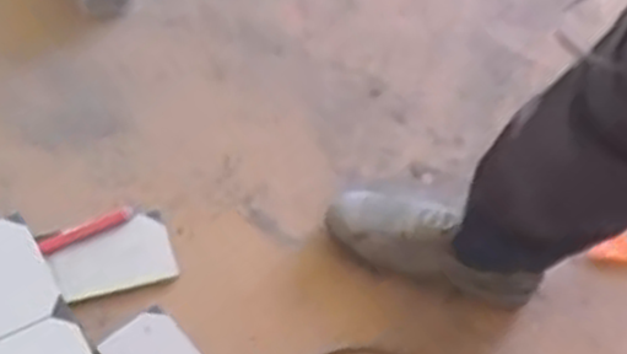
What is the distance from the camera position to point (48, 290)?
1072mm

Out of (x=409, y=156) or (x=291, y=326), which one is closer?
(x=291, y=326)

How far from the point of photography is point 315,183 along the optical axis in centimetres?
120.5

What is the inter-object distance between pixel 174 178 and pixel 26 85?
217mm

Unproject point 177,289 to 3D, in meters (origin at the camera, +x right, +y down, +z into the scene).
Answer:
(-0.158, 0.130, 1.102)

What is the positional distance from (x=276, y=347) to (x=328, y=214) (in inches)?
6.77

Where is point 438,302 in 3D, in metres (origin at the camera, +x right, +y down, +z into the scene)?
(0.146, 0.148, 1.140)

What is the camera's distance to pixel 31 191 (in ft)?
3.65

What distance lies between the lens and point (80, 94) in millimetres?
1177

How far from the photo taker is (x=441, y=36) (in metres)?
1.33

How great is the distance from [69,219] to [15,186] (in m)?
0.07

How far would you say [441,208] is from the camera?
1186mm

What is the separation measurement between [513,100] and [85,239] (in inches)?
22.97

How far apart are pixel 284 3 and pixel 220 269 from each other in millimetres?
394

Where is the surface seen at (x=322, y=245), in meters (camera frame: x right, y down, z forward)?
(0.009, 0.080, 1.136)

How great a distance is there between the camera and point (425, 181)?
1230 millimetres

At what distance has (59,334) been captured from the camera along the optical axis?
40.19 inches

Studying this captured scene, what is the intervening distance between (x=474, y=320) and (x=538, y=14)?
0.46 m

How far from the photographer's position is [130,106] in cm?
118.8

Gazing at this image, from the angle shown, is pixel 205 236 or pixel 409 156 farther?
pixel 409 156
